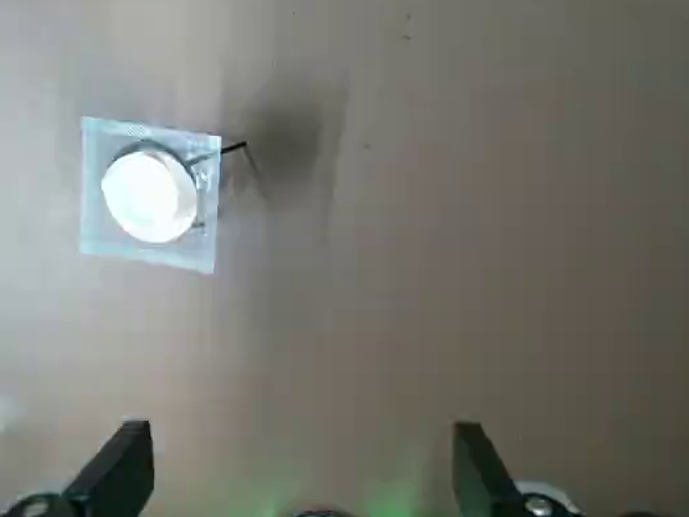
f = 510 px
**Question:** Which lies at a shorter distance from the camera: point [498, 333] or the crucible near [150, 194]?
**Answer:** The crucible near [150, 194].

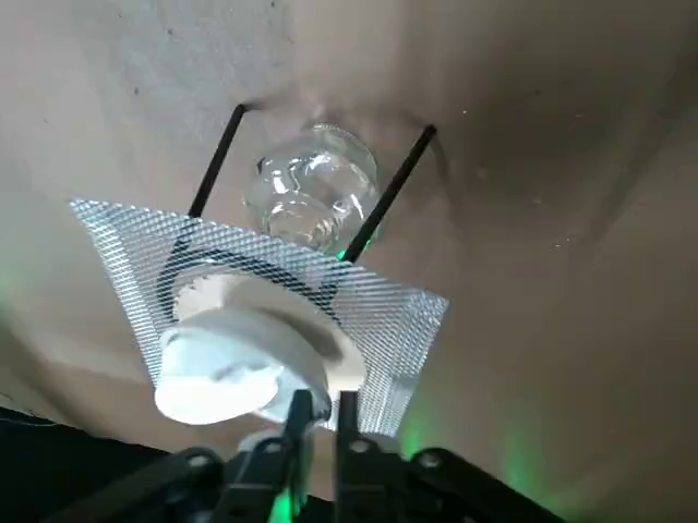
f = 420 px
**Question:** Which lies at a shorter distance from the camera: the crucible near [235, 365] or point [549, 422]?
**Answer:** The crucible near [235, 365].

